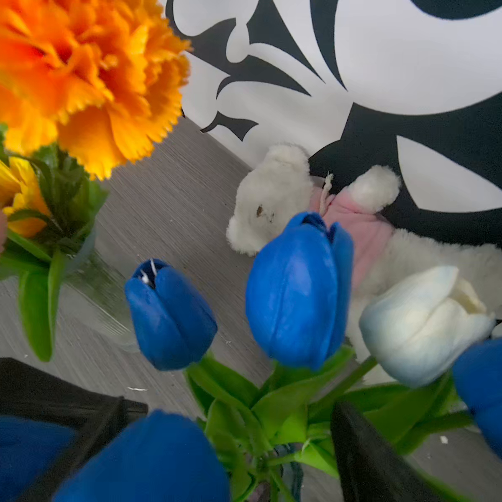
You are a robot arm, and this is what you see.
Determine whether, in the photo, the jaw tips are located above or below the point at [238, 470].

The jaw tips appear above the point at [238, 470] in the photo.

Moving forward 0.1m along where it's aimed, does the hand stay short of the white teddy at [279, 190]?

Yes.

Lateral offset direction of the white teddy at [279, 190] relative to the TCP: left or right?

Easy: right.

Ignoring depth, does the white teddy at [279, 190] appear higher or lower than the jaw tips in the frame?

In the frame, the white teddy at [279, 190] appears higher than the jaw tips.

